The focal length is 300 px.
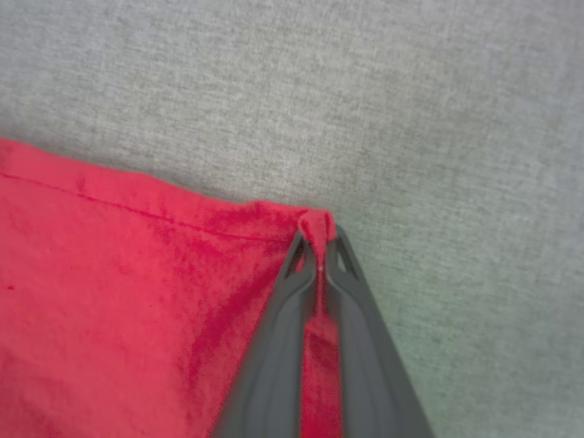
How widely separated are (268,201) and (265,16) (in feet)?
0.210

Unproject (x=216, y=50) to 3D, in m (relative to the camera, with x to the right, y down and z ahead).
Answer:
(-0.026, -0.058, 0.103)

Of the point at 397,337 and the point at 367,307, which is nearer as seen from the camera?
the point at 367,307

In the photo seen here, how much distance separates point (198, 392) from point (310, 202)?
0.075 meters

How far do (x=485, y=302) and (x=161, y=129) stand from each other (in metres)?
0.129

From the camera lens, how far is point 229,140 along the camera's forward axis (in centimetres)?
10.3

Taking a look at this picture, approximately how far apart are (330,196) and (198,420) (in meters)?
0.089

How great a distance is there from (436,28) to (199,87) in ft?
0.278

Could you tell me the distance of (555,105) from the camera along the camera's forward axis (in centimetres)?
9.5

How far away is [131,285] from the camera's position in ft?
0.337

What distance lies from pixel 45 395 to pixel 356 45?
16.5 centimetres

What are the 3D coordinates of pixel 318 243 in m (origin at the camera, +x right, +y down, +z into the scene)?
(0.008, 0.007, 0.089)

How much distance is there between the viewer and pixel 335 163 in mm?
101

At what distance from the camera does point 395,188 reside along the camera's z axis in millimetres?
100

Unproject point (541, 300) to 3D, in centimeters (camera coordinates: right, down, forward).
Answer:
(9.0, 3.0, 9.9)

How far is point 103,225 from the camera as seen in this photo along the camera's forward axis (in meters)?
0.102

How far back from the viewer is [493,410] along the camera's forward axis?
4.07 inches

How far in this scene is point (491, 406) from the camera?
0.103 metres

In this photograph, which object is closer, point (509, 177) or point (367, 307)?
point (367, 307)

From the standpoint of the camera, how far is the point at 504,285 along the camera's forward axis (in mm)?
99
